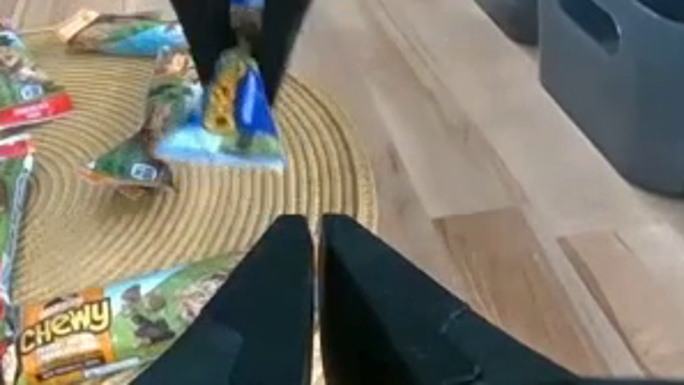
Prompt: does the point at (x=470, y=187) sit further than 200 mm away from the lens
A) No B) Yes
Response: B)

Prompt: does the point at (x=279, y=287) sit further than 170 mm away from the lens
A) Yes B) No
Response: B)

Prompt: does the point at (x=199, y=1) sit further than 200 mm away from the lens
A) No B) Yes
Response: B)

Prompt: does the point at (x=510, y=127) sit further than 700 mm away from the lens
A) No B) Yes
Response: A)

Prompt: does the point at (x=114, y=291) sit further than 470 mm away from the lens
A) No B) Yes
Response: A)

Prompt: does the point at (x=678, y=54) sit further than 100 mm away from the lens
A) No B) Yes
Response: B)

